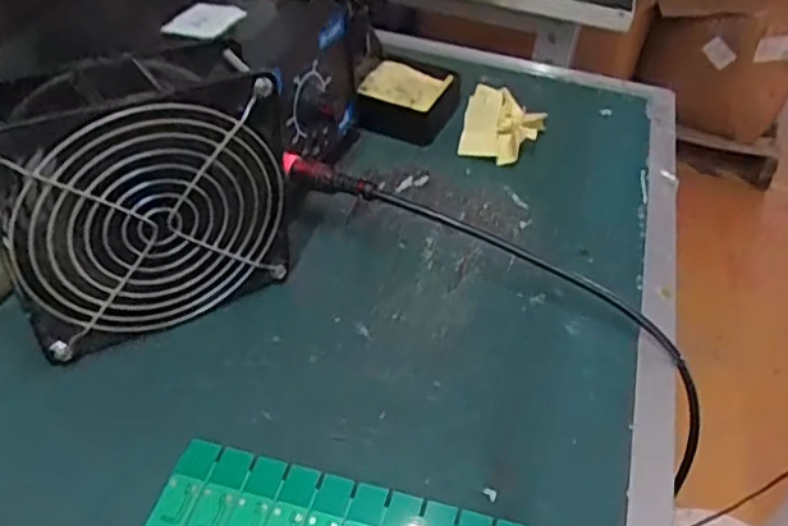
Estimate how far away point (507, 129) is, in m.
0.489
